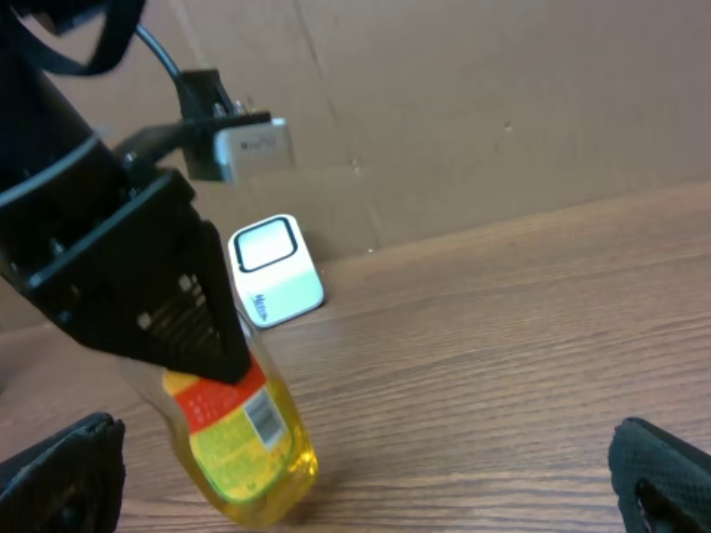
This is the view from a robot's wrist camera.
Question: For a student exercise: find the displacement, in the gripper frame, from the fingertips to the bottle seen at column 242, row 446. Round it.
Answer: left: 7cm, down: 11cm, forward: 11cm

